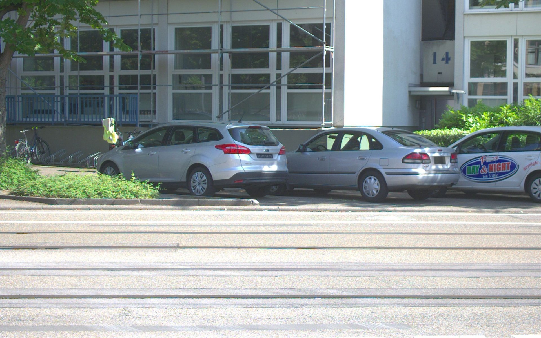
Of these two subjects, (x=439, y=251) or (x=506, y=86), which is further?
(x=506, y=86)

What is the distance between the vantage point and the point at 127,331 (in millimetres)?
7135

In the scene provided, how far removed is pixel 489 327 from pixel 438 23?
99.9 ft

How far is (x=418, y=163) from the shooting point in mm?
17528

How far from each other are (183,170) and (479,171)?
586cm

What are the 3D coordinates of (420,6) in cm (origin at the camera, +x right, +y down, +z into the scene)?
(504, -524, 3205)

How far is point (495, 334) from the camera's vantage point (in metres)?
7.08

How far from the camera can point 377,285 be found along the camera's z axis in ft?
29.3

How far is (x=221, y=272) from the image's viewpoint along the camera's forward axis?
9543mm

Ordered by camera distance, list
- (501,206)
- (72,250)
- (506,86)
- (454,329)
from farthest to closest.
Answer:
(506,86)
(501,206)
(72,250)
(454,329)

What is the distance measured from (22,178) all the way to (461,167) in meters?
8.59

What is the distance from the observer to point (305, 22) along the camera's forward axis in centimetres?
2671

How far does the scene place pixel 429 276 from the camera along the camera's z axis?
943cm

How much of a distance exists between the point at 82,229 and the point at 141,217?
7.23 ft

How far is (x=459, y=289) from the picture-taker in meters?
8.67

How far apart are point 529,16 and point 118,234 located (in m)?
22.0

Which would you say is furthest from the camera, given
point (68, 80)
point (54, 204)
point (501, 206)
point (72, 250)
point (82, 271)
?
point (68, 80)

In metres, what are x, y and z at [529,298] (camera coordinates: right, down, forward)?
(2.27, 1.15, 8.42)

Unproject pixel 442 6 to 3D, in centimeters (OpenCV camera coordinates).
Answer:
(644, -586, 3584)

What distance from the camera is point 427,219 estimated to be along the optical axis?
1503cm

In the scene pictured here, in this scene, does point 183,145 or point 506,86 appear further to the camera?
point 506,86

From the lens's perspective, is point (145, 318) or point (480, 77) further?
point (480, 77)

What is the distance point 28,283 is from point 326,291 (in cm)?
272
